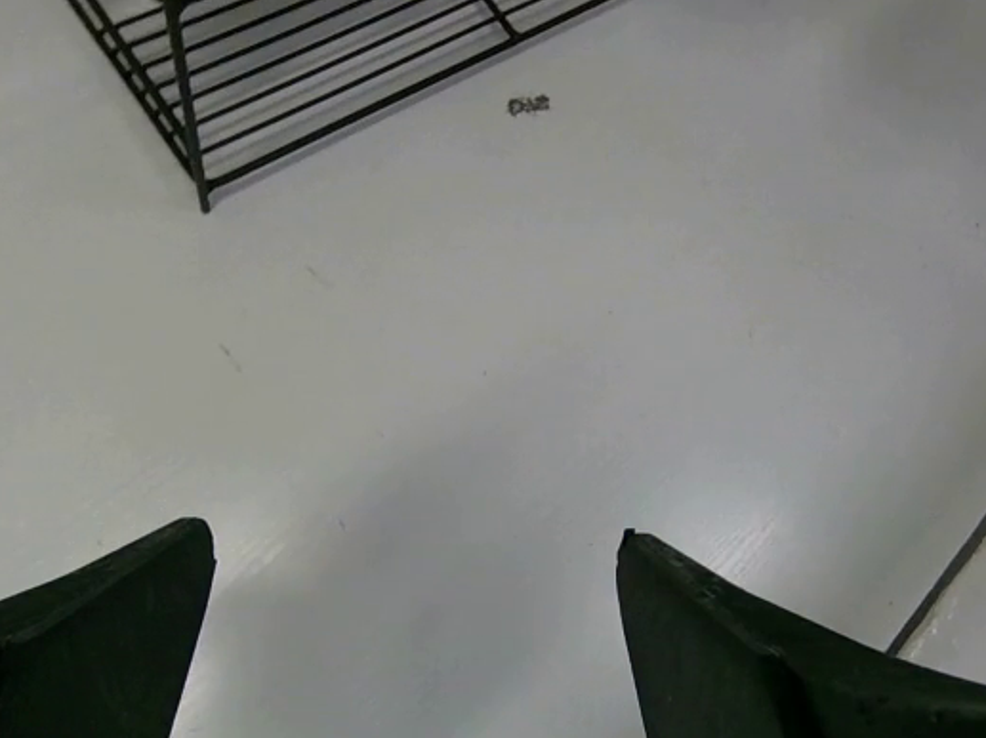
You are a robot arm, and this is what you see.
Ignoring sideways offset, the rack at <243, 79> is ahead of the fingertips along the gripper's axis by 0.341 m.
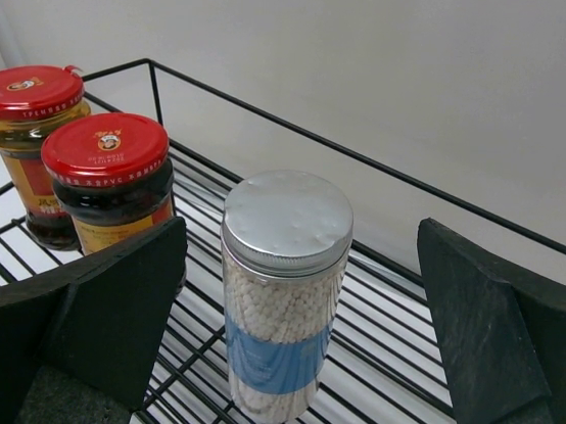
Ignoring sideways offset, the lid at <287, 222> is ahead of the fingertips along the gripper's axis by 0.013 m.
